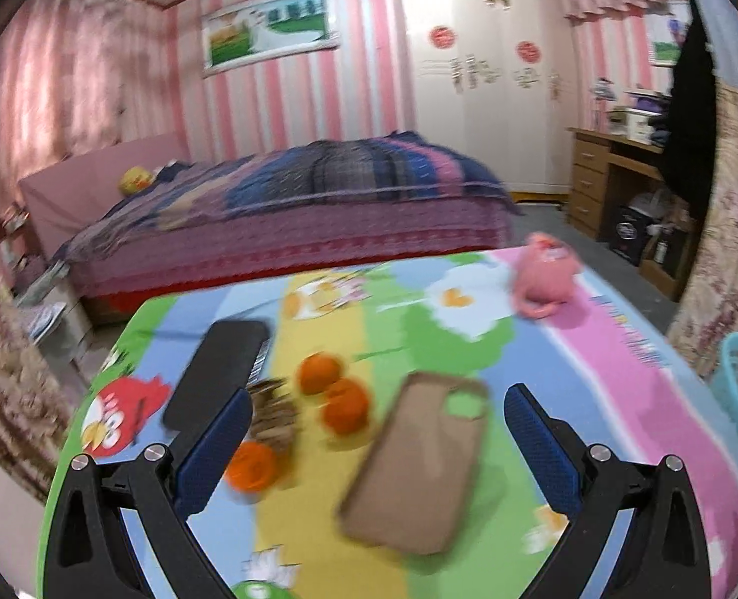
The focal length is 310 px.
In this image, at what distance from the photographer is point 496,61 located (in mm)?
1742

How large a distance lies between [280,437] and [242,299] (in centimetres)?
24.0

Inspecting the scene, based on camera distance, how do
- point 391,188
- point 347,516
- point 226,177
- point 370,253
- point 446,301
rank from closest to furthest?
point 347,516
point 446,301
point 391,188
point 370,253
point 226,177

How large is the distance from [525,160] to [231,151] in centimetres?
270.5

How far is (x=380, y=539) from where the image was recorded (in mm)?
145

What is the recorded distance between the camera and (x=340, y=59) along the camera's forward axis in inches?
85.96

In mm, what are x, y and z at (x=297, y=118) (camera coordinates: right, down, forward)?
(-668, -1686, 2473)

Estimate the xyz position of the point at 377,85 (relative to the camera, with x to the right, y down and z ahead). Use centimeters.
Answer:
(6.7, -196.7, 235.4)

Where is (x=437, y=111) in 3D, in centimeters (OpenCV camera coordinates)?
(50.6, -142.5, 198.7)

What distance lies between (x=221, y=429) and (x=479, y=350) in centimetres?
25.2

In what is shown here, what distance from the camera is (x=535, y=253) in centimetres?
30.1

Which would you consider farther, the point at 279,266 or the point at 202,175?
the point at 202,175

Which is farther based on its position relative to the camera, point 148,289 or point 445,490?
point 148,289

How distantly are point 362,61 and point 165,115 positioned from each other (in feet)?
6.595

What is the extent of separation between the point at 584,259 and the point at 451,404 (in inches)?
67.17

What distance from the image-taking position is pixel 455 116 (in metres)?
2.009

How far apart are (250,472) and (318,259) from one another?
0.949 m

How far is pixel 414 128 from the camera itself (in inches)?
84.82

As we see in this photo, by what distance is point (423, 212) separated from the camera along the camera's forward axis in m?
1.014

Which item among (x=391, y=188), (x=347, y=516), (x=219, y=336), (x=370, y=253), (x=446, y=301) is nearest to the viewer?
(x=347, y=516)

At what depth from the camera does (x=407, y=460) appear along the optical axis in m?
0.195

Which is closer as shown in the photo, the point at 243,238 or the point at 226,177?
the point at 243,238

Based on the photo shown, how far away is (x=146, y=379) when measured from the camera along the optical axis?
0.909 ft
